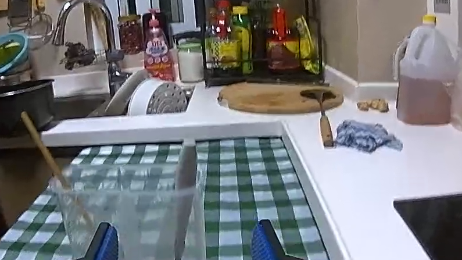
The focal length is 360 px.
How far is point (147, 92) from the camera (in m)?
0.974
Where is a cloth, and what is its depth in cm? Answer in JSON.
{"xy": [359, 135], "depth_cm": 59.0}
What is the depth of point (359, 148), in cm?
58.7
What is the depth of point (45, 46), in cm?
135.9
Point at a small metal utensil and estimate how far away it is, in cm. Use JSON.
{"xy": [321, 96], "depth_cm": 82.5}
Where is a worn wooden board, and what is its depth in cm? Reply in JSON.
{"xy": [253, 98], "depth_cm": 92.0}
